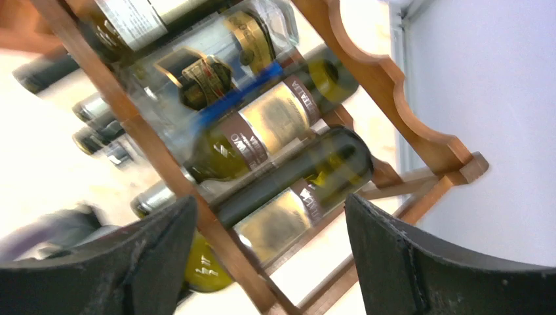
Q: Am I to the right of the brown label near (246, 142), meaning I should slide left?
[a] No
[b] Yes
A: [b] Yes
Q: sideways offset the white label near (132, 16) vs gripper
[a] left 0.151 metres
[b] right 0.151 metres
A: [a] left 0.151 metres
Q: How much does the wrist need to advance for the fingertips to be even with the brown label near (246, 142)?
[a] 0.122 metres
[b] 0.228 metres
A: [a] 0.122 metres
Q: lateral offset of the bottle near (280, 205) from the gripper fingers, in metres?
A: Right 0.006 metres.
Q: The wine rack near (456, 165) sideways from the fingers: how far?
[a] left 0.166 metres
[b] right 0.166 metres
A: [b] right 0.166 metres
